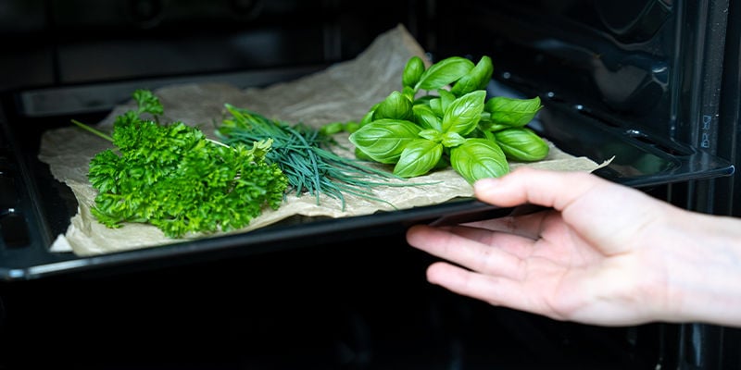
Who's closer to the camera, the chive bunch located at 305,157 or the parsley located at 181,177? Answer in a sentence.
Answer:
Of the chive bunch located at 305,157 and the parsley located at 181,177, the camera is closer to the parsley.
